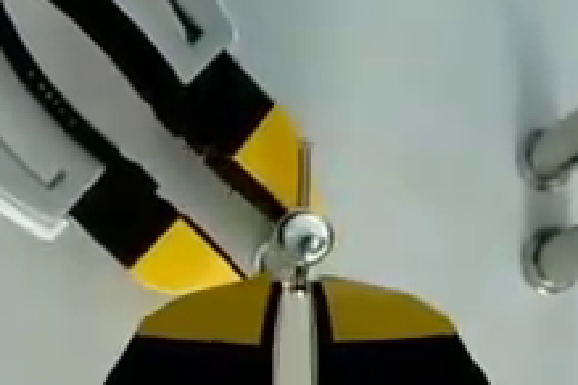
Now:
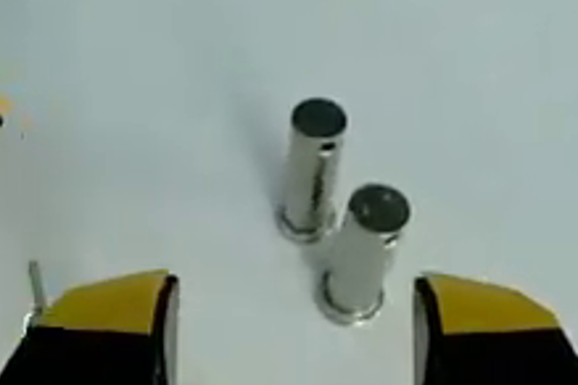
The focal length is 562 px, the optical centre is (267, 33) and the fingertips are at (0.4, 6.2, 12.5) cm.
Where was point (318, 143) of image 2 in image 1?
out of view
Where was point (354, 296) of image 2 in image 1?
[569, 273]
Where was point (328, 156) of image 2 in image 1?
out of view
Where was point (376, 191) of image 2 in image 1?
out of view
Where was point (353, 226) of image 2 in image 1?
out of view
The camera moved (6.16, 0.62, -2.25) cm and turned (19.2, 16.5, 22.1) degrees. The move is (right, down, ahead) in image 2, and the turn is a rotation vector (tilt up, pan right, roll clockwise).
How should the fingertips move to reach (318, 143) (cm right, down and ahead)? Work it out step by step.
Same point in image 1: out of view, so can't triangulate
Depth by eye ≈ 18.4 cm
Right of the camera = (x − centre x) × depth / focal length = (318 − 267) × 18.4 / 562 = 1.7 cm
Down from the camera = (y − centre y) × depth / focal length = (143 − 33) × 18.4 / 562 = 3.6 cm
From the fingertips = (right, down, depth) − fingertips = (1.7, 3.6, 18.4) − (0.4, 6.2, 12.5) = (1.3, -2.6, 5.9) cm
Between the fingers? no
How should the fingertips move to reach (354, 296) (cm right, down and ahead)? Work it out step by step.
Same point in image 1: (569, 273)
Lens distortion: too large to triangulate
Depth by eye ≈ 17.9 cm
Right of the camera ≈ 3.0 cm
Down from the camera ≈ 9.2 cm
From the fingertips = (right, down, depth) − fingertips = (3.0, 9.2, 17.9) − (0.4, 6.2, 12.5) = (2.6, 3.0, 5.4) cm
Between the fingers? no
